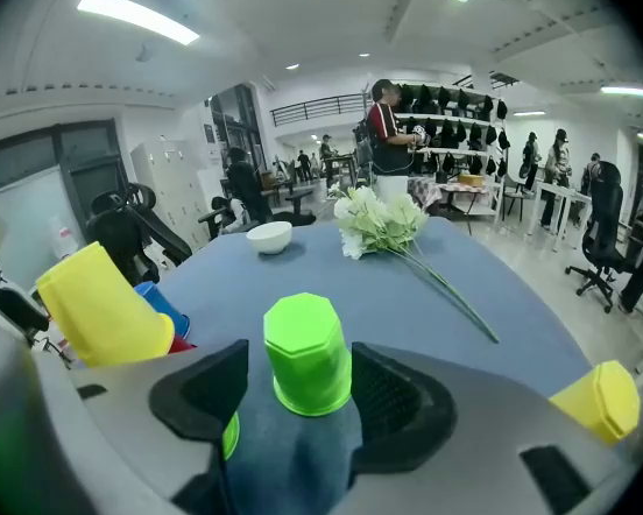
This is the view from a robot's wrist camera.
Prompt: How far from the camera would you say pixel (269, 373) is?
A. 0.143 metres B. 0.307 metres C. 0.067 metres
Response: A

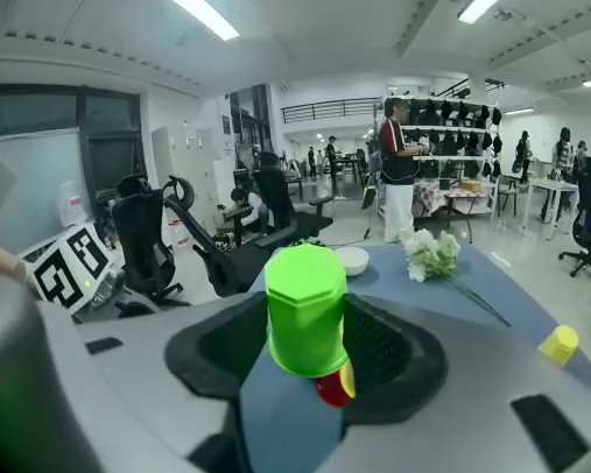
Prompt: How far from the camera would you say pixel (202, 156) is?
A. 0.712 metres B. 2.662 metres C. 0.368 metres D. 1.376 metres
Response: B

